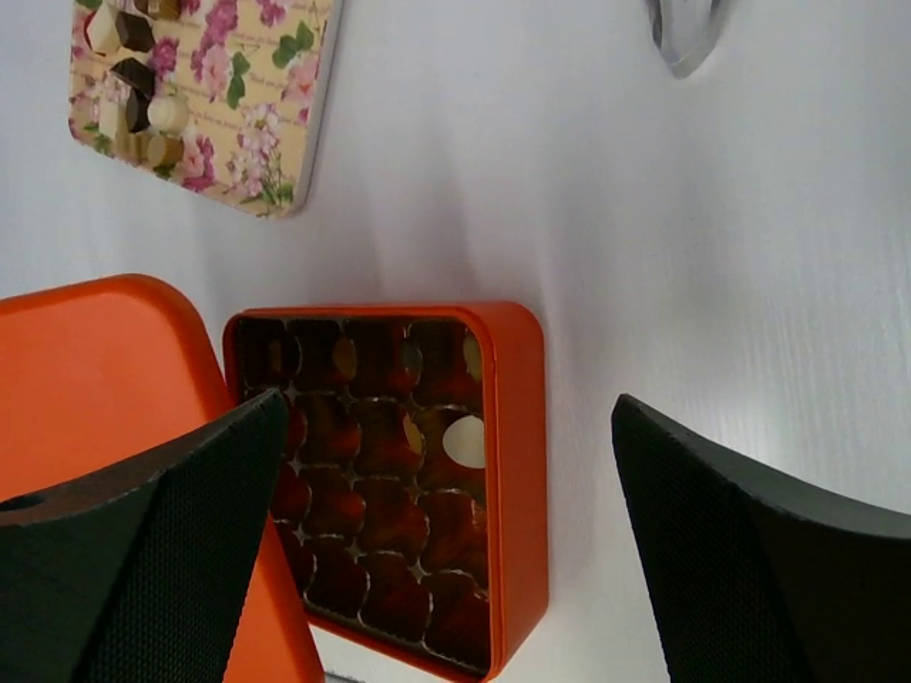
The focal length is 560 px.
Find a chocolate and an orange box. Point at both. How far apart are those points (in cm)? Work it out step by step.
Chocolate: at (131, 70), depth ≈ 41.5 cm
Orange box: at (387, 525), depth ≈ 30.5 cm
Offset in the image plane ≈ 36.9 cm
Depth offset = 41.5 - 30.5 = 11.0 cm
Distance = √(offset in the image plane² + depth offset²) = √(36.9² + 11.0²) = 38.5 cm
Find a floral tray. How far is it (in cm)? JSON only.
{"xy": [248, 63], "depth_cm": 37.1}
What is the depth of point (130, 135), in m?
0.42
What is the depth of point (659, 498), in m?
0.12
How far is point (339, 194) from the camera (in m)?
0.35
